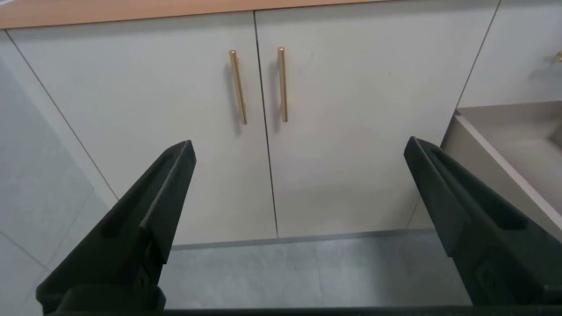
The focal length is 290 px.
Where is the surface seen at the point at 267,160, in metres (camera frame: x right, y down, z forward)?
(-0.029, -0.004, 0.666)

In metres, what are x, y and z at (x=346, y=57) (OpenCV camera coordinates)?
(0.119, -0.187, 0.514)

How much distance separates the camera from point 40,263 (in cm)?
53.9

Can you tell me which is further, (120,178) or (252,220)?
(252,220)

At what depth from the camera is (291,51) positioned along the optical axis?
498 millimetres

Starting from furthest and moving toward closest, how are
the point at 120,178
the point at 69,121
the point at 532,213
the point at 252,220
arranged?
1. the point at 252,220
2. the point at 120,178
3. the point at 69,121
4. the point at 532,213

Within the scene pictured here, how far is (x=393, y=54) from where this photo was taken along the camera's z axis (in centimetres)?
51.8

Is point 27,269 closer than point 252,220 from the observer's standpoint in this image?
Yes

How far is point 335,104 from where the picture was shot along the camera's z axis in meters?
0.579

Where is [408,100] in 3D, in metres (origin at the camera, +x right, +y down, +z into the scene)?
(0.263, -0.126, 0.587)

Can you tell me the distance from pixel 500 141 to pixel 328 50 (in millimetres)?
543

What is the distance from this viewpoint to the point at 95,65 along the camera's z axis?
19.13 inches

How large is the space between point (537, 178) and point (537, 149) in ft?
0.345

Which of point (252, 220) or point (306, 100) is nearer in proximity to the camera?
point (306, 100)

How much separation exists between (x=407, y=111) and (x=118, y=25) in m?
0.554

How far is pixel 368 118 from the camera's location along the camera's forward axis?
0.607 m

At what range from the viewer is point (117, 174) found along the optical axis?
654 millimetres

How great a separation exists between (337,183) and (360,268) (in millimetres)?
356

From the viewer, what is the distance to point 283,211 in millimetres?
801

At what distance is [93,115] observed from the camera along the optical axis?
54.9 cm

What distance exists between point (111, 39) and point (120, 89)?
0.090 m

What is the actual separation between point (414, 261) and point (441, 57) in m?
0.667

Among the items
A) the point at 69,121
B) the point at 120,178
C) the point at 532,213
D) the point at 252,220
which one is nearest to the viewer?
the point at 532,213
